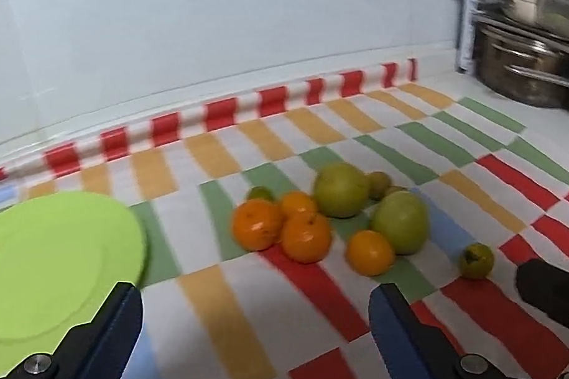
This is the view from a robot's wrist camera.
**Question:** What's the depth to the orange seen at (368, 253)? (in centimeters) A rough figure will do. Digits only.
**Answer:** 27

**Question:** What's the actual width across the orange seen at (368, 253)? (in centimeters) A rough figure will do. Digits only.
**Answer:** 3

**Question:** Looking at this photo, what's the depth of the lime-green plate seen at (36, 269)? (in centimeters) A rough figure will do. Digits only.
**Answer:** 30

